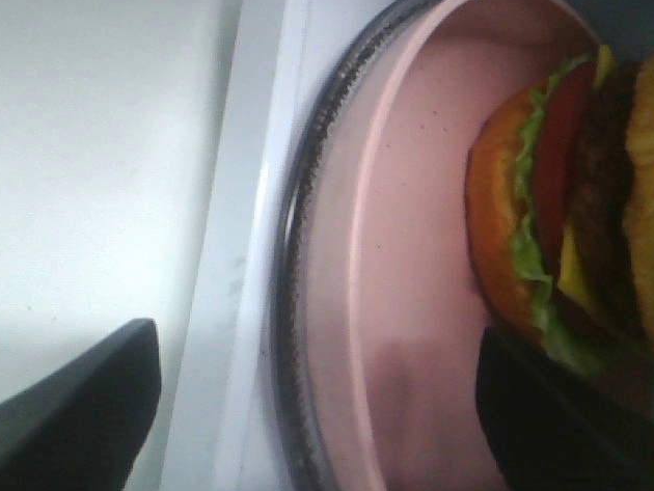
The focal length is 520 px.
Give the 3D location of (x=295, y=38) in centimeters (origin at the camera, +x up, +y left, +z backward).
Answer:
(6.0, 0.9, -14.8)

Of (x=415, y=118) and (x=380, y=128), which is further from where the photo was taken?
(x=415, y=118)

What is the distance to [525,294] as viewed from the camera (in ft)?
0.555

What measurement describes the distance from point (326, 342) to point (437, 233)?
0.077m

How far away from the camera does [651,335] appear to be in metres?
0.149

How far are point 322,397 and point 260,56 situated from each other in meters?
0.098

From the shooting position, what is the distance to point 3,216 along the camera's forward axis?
0.464 ft

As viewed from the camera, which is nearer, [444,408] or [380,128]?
[380,128]

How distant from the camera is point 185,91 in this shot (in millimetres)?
176

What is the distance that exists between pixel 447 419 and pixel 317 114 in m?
0.111

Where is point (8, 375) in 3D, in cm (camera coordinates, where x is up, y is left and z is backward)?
(-3.4, 8.4, -14.0)

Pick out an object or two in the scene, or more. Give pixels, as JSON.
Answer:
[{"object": "glass turntable", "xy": [295, 306]}]

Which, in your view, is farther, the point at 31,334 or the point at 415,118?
the point at 415,118

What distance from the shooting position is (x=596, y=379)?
0.200 metres

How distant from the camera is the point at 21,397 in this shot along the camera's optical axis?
0.080 meters

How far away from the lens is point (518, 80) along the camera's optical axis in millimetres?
200

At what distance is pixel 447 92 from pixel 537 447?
0.125m

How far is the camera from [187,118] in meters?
0.176
